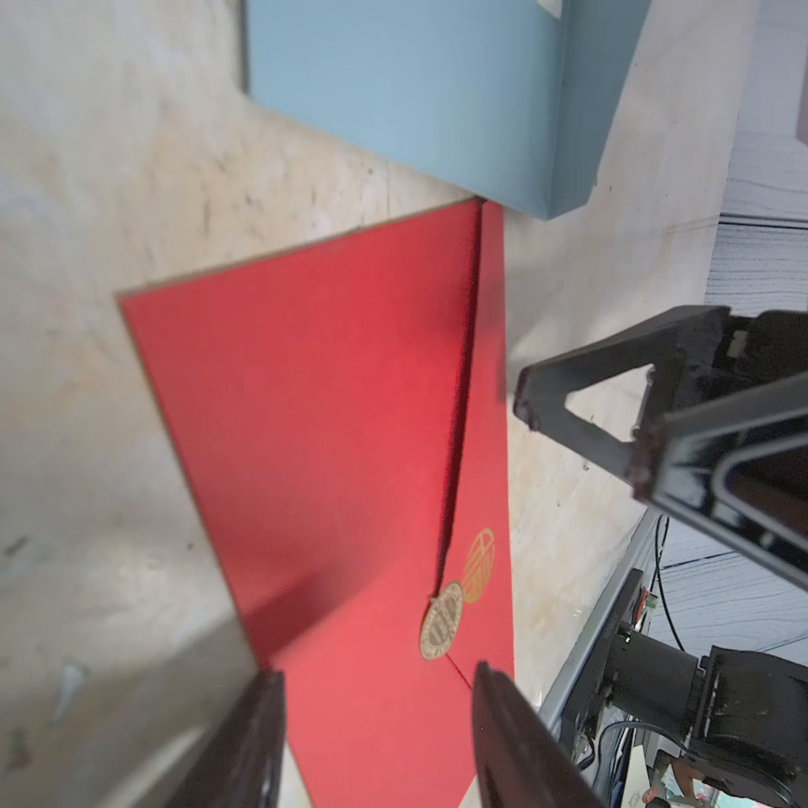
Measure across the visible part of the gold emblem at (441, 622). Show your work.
Physical size ~ 2.4 cm
Endpoints: (432, 659), (451, 582)
Apparent size = sqrt((451 - 432)**2 + (659 - 582)**2) = 79 px
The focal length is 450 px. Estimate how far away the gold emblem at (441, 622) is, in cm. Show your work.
Distance = focal length * physical size / apparent size = 450 * 2.4 / 79 = 13.7 cm
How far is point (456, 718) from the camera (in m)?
0.172
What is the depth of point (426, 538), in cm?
13.0
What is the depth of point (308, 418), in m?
0.086
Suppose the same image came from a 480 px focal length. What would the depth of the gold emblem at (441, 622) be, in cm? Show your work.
Distance = focal length * physical size / apparent size = 480 * 2.4 / 79 = 14.6 cm
